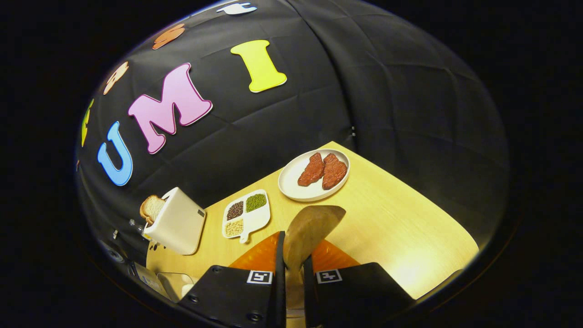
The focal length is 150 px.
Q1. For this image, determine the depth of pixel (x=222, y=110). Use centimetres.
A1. 47.2 cm

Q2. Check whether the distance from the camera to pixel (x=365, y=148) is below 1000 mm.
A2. Yes

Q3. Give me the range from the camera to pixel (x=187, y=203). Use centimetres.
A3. 38.4 cm

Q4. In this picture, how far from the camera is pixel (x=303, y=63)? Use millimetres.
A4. 494 mm

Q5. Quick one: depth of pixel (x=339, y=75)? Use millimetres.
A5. 562 mm

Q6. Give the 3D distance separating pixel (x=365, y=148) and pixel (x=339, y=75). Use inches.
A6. 18.6 in

